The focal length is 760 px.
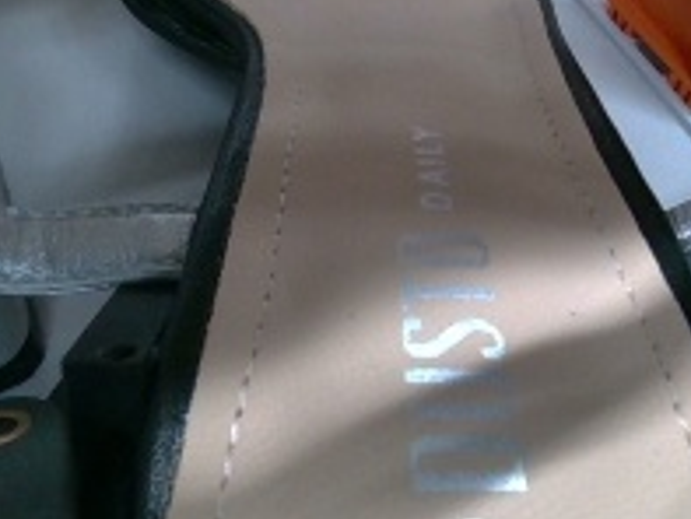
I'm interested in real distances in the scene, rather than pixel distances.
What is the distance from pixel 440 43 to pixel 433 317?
0.048 meters

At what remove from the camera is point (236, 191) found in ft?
0.285

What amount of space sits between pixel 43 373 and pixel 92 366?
0.049 meters

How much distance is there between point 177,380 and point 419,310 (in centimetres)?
2.4

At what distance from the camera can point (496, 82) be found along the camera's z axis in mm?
102

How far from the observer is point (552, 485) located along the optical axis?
62 mm

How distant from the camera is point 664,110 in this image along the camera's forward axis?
174mm

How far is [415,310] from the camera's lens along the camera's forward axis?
75 mm

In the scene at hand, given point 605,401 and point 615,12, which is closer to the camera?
point 605,401

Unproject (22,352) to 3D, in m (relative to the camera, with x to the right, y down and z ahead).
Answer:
(-0.050, 0.015, 0.119)

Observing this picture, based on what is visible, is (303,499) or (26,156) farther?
(26,156)

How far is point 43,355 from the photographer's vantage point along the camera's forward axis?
11.9 cm

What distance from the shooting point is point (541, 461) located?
0.209ft

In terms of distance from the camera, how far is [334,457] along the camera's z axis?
0.209 feet

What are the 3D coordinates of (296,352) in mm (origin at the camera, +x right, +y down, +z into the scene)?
(-5, 9, 71)

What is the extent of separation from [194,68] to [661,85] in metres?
0.107

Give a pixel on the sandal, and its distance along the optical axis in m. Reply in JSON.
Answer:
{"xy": [426, 317], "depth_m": 0.074}

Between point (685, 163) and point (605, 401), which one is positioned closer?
point (605, 401)
